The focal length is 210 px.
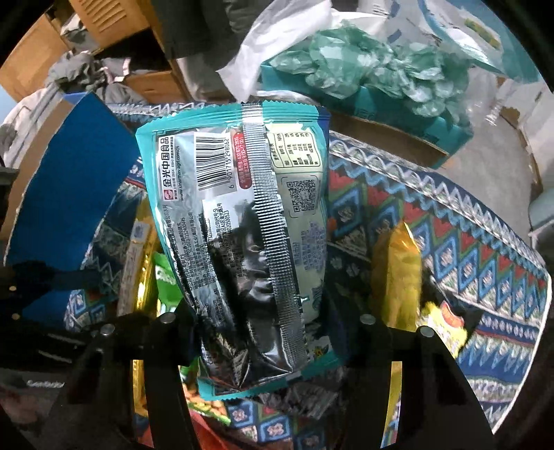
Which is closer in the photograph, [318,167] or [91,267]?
[318,167]

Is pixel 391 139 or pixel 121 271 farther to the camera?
pixel 391 139

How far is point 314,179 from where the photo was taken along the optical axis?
0.309 feet

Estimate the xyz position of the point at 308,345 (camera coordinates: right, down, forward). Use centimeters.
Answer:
(1.9, 5.6, 8.6)

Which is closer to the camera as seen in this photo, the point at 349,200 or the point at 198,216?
the point at 198,216

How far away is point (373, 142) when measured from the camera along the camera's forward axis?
296mm

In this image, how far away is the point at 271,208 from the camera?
8.4 cm

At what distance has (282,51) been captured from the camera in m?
0.23

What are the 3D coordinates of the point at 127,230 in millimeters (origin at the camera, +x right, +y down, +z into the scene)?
(-140, 6, 180)

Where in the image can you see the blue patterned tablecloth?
(467,249)

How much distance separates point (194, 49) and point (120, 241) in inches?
17.14

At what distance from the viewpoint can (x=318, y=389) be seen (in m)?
0.12

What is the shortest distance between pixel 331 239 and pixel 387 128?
220 mm

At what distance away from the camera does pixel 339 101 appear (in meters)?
0.26

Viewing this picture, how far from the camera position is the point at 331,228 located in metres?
0.17

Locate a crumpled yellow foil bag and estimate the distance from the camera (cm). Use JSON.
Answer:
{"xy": [395, 273], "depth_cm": 11.4}

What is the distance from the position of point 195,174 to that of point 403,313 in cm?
13.8

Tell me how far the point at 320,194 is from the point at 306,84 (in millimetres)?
231

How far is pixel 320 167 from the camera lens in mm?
97
